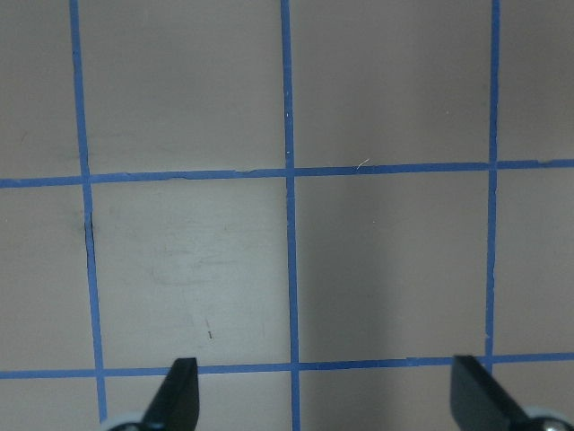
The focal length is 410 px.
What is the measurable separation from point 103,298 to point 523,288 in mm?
514

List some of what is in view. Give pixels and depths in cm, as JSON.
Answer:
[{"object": "table", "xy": [180, 270], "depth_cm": 50.3}]

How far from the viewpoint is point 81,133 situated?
1.596ft

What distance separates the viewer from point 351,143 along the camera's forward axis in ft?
1.610

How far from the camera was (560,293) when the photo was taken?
51.0 cm

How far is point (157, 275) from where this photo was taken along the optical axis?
0.503 m

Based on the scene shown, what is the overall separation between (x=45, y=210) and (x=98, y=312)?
0.138 metres

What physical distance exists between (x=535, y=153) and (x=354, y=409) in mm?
383

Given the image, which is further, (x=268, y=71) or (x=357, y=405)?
(x=357, y=405)

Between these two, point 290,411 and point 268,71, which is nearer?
point 268,71

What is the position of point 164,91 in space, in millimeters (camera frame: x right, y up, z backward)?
(-147, 144, -483)

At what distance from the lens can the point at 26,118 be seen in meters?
0.484

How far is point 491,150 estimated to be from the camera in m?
0.493

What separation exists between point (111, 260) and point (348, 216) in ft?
0.953

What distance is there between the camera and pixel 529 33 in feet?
1.579

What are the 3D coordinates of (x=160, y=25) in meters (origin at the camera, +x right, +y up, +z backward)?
(-0.150, 0.218, -0.476)

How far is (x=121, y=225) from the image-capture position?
0.497 m
